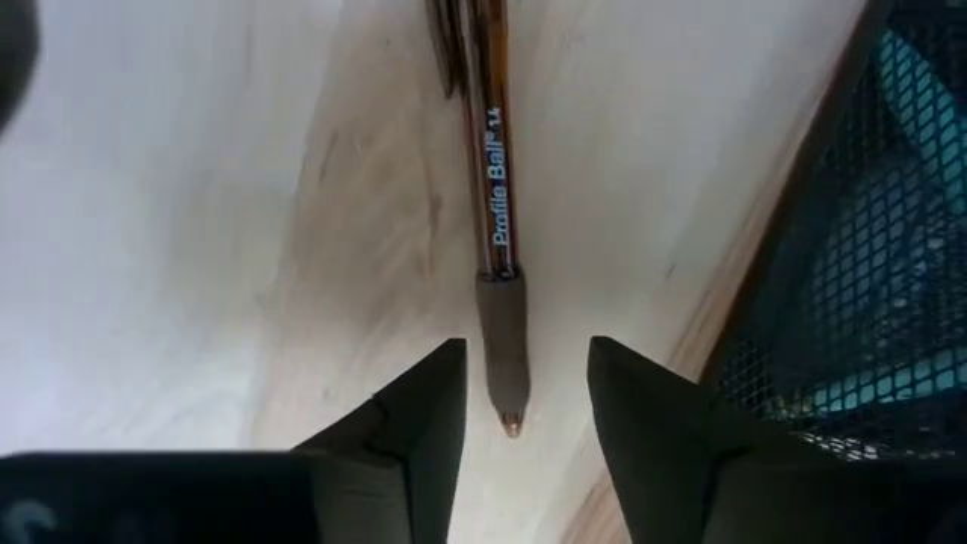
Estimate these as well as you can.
Query: Say whether the arm needs to shift left or right to align with the organizer at column 861, row 259.
(A) left
(B) right
Result: (B)
Query: Quick one: lateral offset from the jaws to the brown pen at column 499, row 227?
Result: left by 0.3 inches
Query: What distance is the brown pen at column 499, row 227 from the camera at?
(A) 6.9 inches
(B) 2.2 inches
(C) 1.3 inches
(D) 3.9 inches
Result: (D)
Query: remaining fingertip advance to the organizer at column 861, row 259?
Result: 0.6 inches
